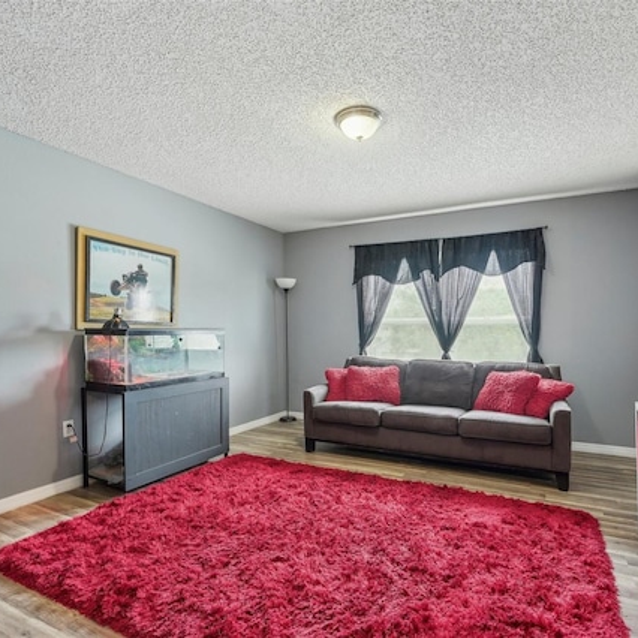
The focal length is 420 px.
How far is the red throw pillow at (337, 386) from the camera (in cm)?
419.9
